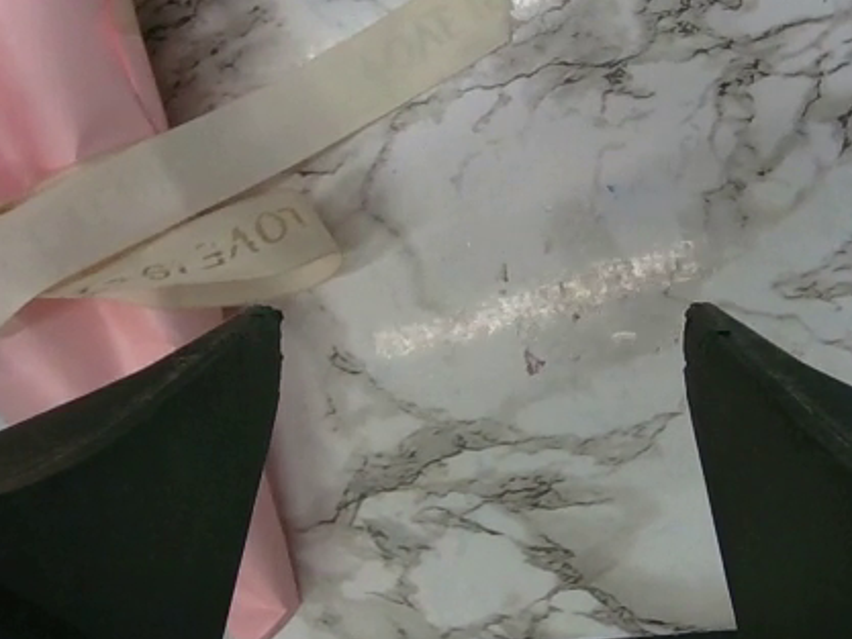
Input: For the quickest grab of the cream ribbon at x=172, y=221, should the gripper parked at the left or right edge of the picture be used? Format: JSON
Output: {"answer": "left"}
Input: Were the cream ribbon at x=172, y=221 moved across to the gripper's other side, would it appear left of the gripper in the image? Format: JSON
Output: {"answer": "no"}
Input: Would shoving the pink paper at x=1, y=62 leftward bring it closer to the middle of the picture? Format: JSON
Output: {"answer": "no"}
